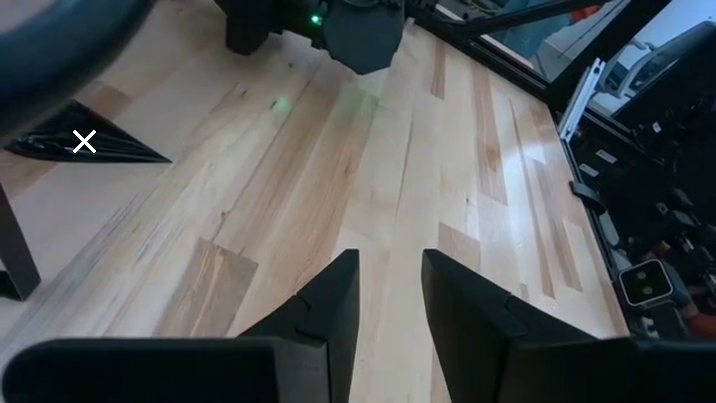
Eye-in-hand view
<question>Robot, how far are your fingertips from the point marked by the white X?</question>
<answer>The point marked by the white X is 0.226 m away.</answer>
